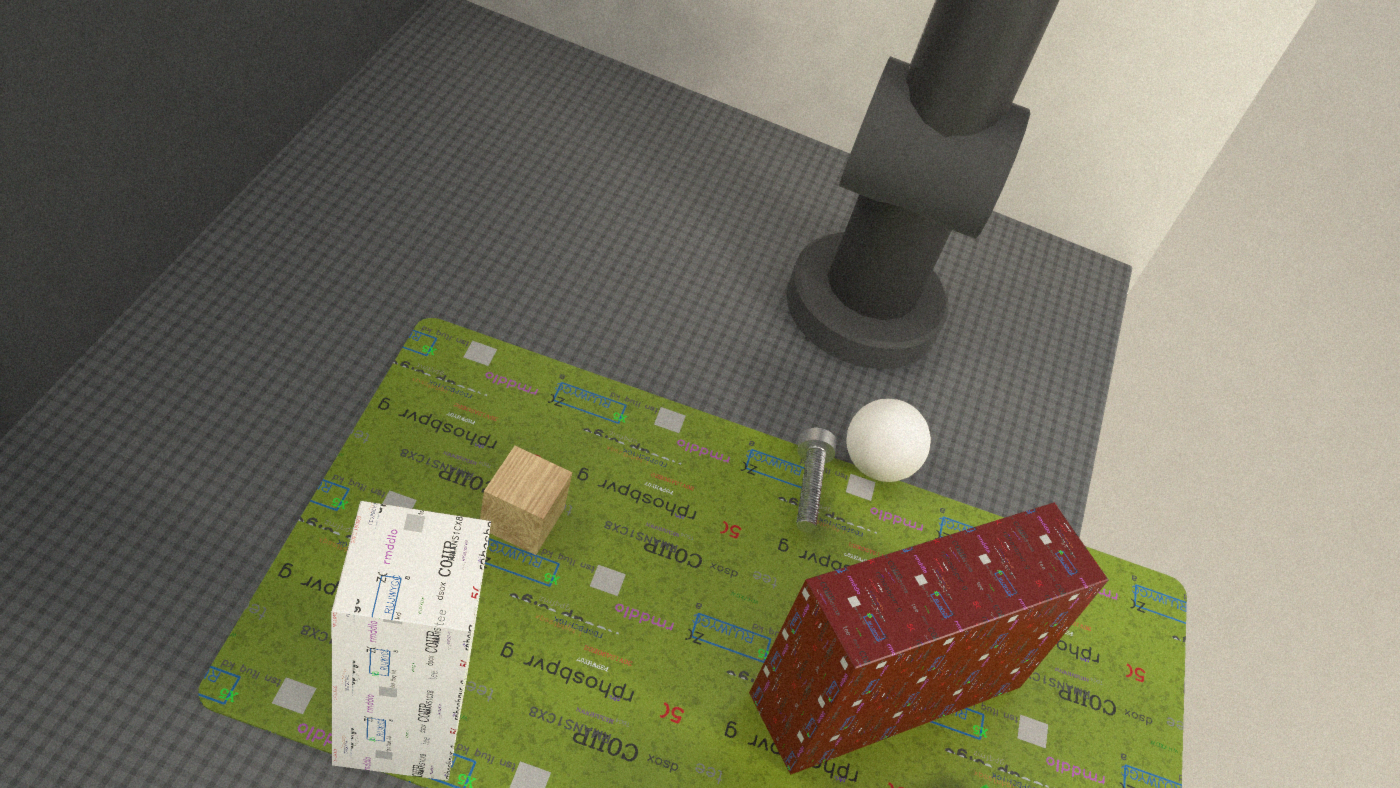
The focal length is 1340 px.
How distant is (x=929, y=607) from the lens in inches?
32.77

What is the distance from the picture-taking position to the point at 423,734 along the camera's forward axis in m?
0.808

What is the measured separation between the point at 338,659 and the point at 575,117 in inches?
27.74

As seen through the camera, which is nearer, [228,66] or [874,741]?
[874,741]

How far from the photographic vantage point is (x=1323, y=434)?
7.185 ft

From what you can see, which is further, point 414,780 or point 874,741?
point 874,741

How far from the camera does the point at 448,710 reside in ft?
2.568

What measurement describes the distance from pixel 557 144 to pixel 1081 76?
0.488 m

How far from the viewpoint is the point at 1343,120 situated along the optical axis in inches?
111.08

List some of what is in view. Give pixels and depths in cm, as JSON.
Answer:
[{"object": "bolt", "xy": [815, 458], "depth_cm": 106.1}]

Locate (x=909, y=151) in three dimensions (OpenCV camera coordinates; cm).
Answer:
(16.0, -18.5, 102.0)

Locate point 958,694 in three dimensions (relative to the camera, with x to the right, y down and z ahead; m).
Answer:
(0.180, 0.209, 0.933)

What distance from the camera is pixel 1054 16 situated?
118.4 cm

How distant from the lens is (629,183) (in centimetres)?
126.0

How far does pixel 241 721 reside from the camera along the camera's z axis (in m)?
0.855

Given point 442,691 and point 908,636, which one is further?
point 908,636

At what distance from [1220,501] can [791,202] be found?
109.2 cm

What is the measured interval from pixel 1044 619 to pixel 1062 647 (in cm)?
15.4
